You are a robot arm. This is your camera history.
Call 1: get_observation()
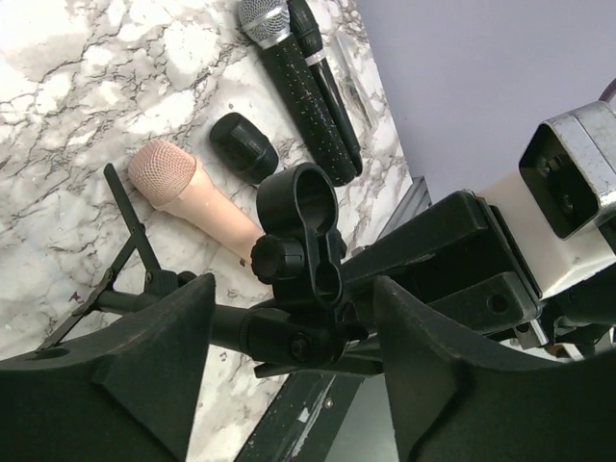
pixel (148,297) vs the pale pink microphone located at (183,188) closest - Pixel (148,297).
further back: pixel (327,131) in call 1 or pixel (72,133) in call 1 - Pixel (327,131) in call 1.
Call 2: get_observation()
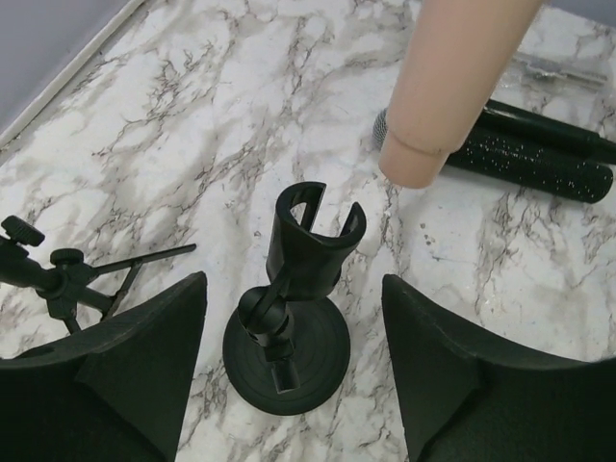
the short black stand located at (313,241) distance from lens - 151 millimetres.
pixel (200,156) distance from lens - 409 millimetres.
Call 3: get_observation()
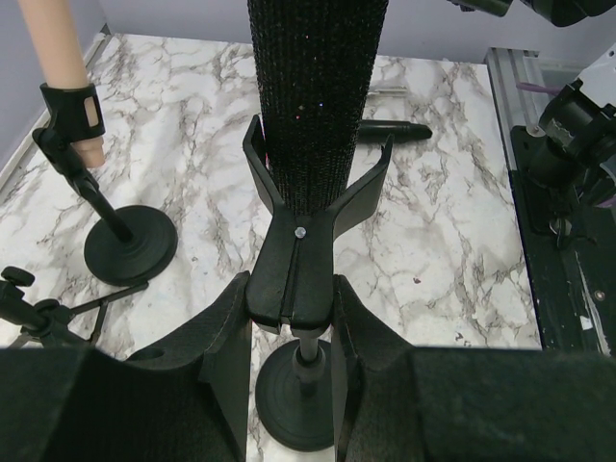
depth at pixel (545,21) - 650 millimetres.
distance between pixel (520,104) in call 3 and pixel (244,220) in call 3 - 501 millimetres.
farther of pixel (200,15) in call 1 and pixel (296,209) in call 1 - Pixel (200,15) in call 1.
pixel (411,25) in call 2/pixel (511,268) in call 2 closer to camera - Pixel (511,268) in call 2.
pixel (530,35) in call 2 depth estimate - 475 millimetres.
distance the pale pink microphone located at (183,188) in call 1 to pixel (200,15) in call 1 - 191 millimetres.
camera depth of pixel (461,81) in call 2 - 111 millimetres.
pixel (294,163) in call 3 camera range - 134 millimetres.
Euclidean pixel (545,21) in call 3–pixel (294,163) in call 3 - 748 millimetres.
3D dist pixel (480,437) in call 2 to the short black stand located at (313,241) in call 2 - 96 millimetres.
